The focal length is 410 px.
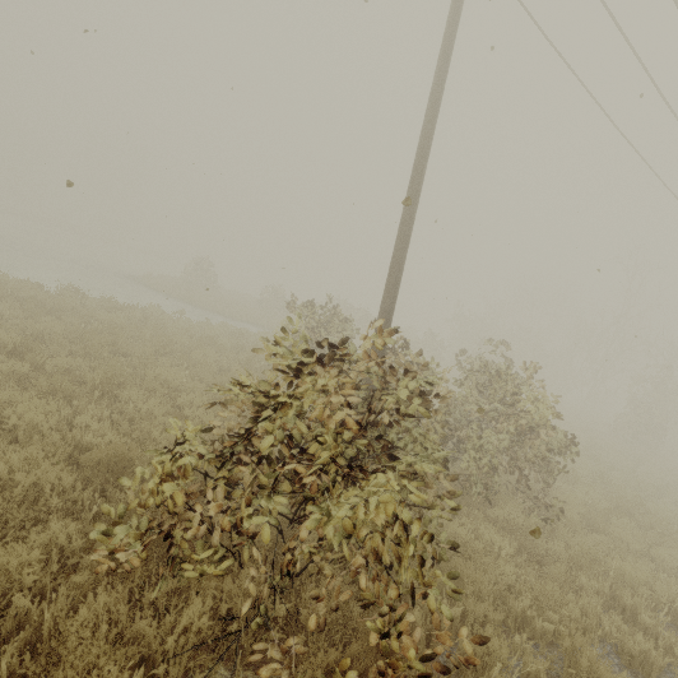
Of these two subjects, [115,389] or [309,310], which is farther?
[309,310]

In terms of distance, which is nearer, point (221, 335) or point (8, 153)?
point (221, 335)

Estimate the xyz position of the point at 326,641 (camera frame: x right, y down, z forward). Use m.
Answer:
(-0.11, 2.75, 3.65)

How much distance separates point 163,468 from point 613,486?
40.9 feet

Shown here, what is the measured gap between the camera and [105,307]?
46.7ft

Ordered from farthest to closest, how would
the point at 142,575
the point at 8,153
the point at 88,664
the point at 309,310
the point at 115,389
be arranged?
the point at 8,153 → the point at 309,310 → the point at 115,389 → the point at 142,575 → the point at 88,664

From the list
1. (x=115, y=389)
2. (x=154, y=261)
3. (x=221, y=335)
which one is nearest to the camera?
(x=115, y=389)

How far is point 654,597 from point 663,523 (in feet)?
9.57

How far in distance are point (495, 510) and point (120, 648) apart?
20.5ft

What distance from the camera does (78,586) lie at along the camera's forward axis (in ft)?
11.1

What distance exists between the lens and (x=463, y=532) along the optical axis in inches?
228

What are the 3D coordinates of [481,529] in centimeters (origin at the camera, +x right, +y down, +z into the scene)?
(220, 295, 622)

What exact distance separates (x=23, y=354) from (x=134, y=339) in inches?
111

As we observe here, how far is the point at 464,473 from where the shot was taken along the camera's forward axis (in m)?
7.22

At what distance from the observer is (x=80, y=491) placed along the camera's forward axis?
460 centimetres

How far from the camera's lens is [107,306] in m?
14.3

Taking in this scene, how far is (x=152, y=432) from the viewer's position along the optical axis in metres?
6.16

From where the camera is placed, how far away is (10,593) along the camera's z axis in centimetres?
312

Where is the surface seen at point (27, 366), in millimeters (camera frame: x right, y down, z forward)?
(-5090, 458, 6712)

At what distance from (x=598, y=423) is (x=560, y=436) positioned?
23.0 metres

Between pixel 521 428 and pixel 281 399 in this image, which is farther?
pixel 521 428
